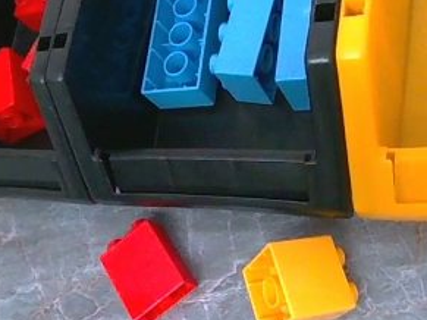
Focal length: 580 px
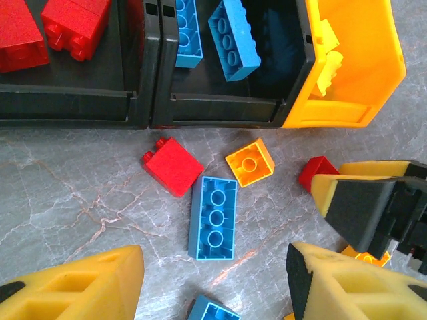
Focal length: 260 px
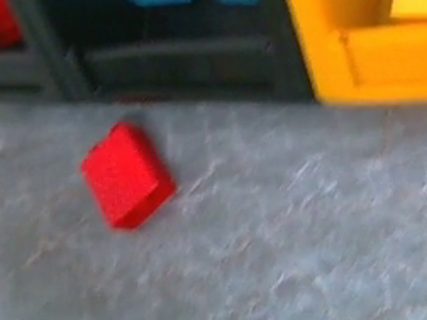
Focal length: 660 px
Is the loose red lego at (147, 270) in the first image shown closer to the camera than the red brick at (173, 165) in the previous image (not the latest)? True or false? False.
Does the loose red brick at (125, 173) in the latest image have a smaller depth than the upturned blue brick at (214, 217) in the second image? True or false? False.
